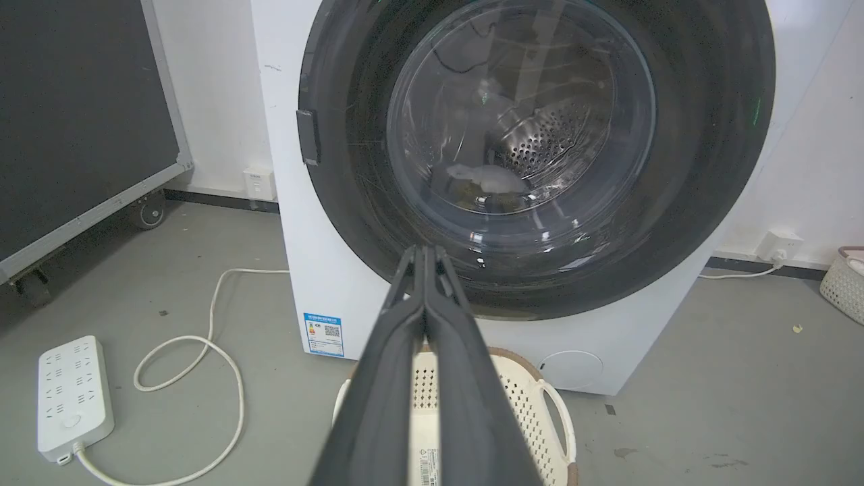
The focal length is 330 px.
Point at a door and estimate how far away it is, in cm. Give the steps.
Pixel: (702, 169)
Endpoints: (303, 159), (757, 159)
Size in pixels = 757 - 303 = 454 px
True size ≈ 48.5 cm
Distance from the camera = focal length · true size / size in pixels = 330 · 48.5 / 454 = 35.3 cm
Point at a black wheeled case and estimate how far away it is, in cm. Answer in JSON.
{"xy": [81, 121], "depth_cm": 70.3}
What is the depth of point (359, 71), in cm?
35.6
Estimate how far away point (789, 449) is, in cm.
57.3
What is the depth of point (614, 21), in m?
0.309
